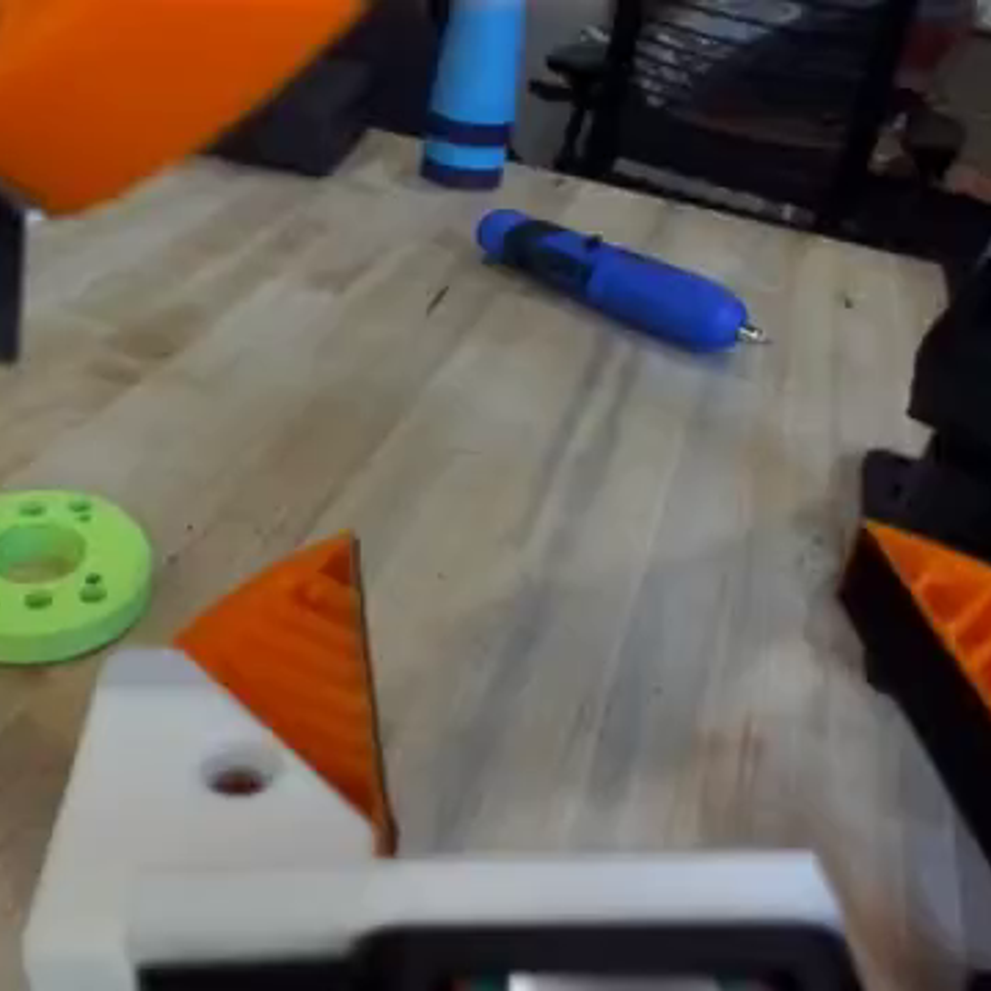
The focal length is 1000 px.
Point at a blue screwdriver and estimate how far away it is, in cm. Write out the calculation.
Location: (667, 301)
Edge pixels: (476, 232), (763, 338)
Span in pixels = sqrt((763 - 476)^2 + (338 - 232)^2) = 306 px
True span: about 21.4 cm
Depth = focal length * true span / span in pixels = 1000 * 21.4 / 306 = 69.9 cm
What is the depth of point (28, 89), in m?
0.09
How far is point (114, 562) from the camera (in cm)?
39.6
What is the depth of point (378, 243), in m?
0.75
